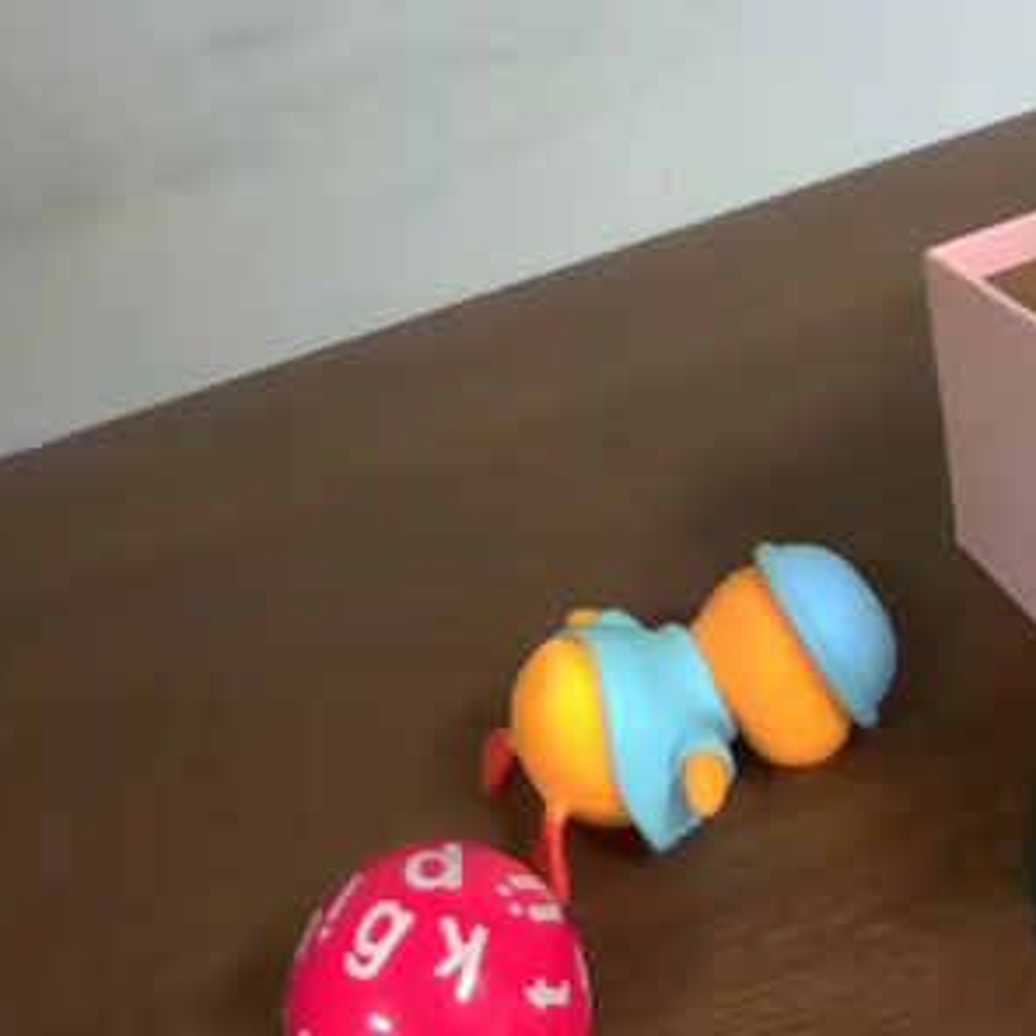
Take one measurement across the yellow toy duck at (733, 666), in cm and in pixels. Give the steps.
Real span ≈ 10.0 cm
Edge pixels: (531, 779), (870, 591)
Apparent span = √((870 − 531)² + (779 − 591)²) = 388 px
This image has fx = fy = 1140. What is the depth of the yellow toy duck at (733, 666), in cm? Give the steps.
Distance = focal length × real span ÷ apparent span = 1140 × 10.0 ÷ 388 = 29.4 cm
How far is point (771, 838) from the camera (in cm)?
28.5
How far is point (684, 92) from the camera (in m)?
0.602
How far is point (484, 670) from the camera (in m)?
0.371
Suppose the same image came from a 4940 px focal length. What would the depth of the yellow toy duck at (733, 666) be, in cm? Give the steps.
Distance = focal length × real span ÷ apparent span = 4940 × 10.0 ÷ 388 = 127.3 cm
